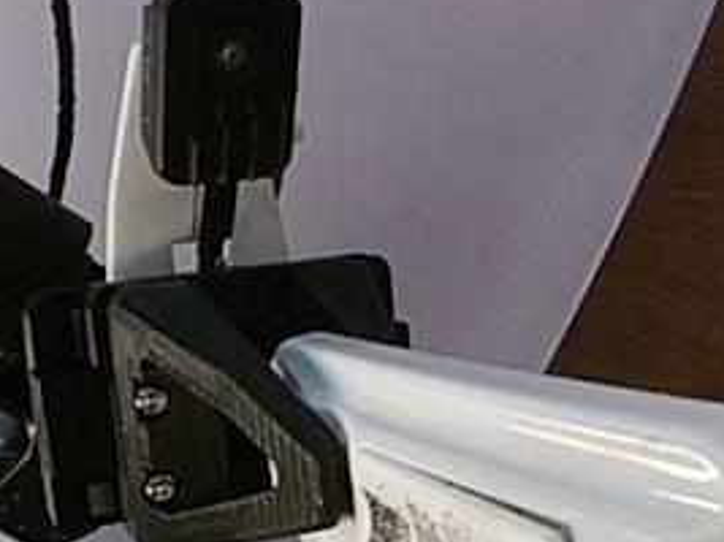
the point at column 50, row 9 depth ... 630 mm
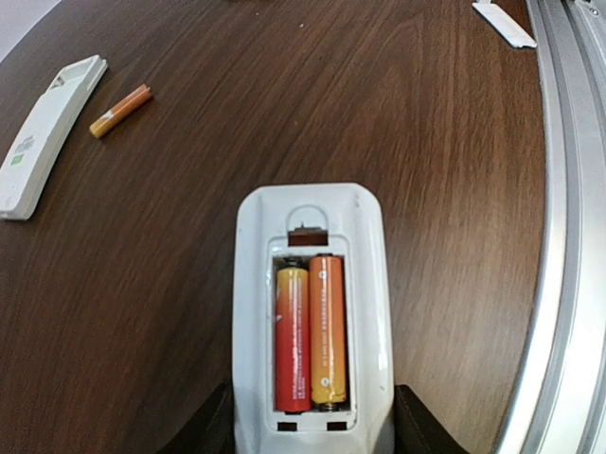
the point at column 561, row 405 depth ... 85 mm
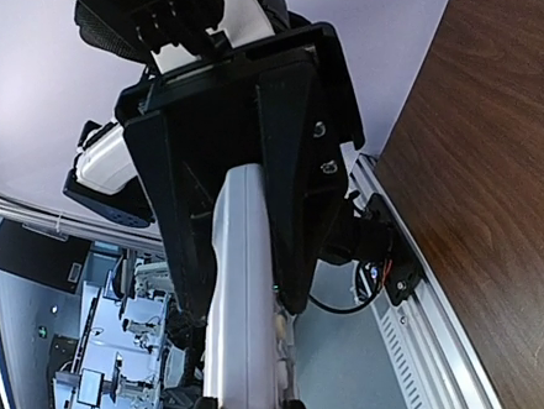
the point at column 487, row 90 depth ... 459 mm
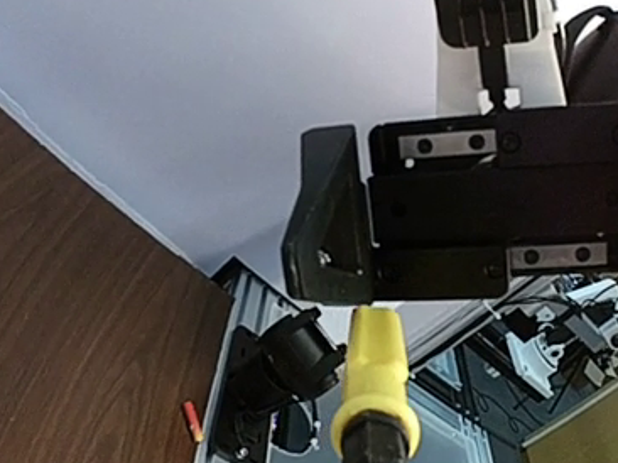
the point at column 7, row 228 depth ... 545 mm
